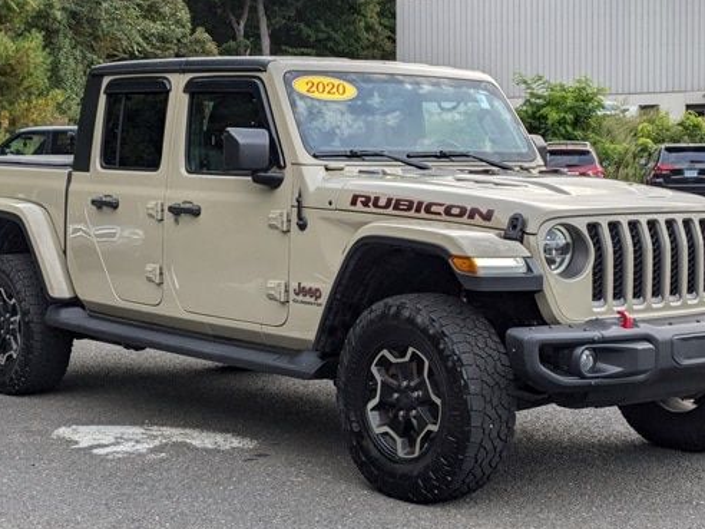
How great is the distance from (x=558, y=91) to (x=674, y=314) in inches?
1168

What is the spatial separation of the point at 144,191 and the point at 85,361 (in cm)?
261

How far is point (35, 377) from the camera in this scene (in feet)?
26.0

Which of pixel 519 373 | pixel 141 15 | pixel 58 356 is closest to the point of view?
pixel 519 373

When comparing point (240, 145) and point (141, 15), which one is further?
point (141, 15)

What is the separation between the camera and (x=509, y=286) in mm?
5230

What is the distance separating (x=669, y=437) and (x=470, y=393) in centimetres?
176

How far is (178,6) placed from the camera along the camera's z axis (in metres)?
48.6

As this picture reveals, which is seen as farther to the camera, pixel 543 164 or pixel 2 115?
pixel 2 115

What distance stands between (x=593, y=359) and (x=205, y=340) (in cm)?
232

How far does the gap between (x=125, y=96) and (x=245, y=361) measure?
6.54ft

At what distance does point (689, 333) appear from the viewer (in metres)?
5.47

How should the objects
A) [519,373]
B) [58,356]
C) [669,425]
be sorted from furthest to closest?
[58,356], [669,425], [519,373]

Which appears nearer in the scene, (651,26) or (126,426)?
(126,426)

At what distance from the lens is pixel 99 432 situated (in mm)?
7073

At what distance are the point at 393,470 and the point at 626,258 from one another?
1327 mm

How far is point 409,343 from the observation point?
18.2ft

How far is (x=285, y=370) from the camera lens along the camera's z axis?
6.19 meters

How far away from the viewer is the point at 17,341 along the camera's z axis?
8029 millimetres

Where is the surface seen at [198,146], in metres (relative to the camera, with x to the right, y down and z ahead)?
(-0.81, -0.62, 6.99)

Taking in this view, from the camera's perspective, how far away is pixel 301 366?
20.2 ft

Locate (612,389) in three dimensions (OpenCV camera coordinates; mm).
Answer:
(1057, 506, 5388)

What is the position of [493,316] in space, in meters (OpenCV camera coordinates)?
(0.62, 0.23, 5.87)
